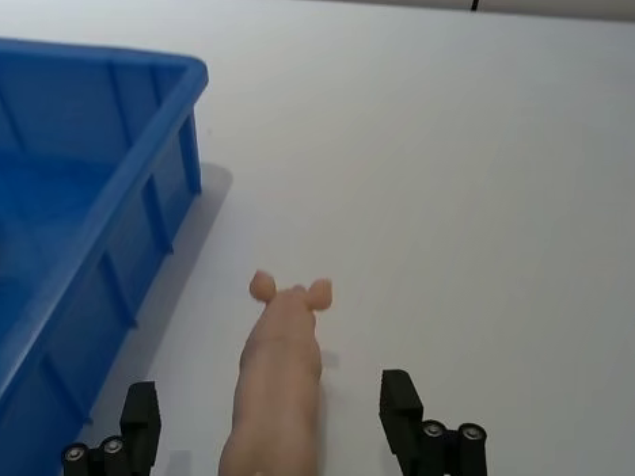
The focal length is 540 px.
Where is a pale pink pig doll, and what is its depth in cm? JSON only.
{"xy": [273, 450], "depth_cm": 15.4}
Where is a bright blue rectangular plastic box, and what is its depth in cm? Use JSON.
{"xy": [76, 136], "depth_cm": 30.7}
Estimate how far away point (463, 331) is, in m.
0.237
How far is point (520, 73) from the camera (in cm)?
37.8
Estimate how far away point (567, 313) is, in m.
0.240
